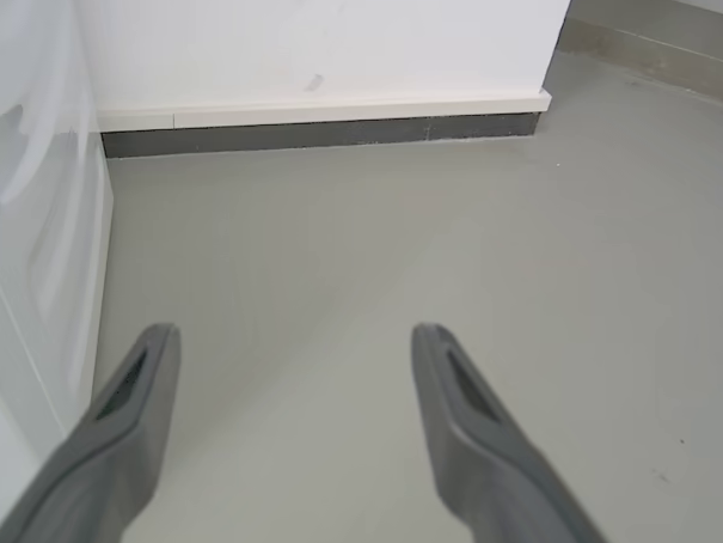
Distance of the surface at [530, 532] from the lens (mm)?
Close to 74 millimetres.
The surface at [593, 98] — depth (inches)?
The surface at [593, 98] sits about 46.6 inches away.
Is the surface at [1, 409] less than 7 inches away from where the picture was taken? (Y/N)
N.
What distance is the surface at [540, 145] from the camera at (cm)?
Estimated at 103.9 centimetres.
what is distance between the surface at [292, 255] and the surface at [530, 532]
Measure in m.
Roughly 0.710 metres in a straight line.
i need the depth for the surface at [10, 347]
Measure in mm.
Looks like 347 millimetres.
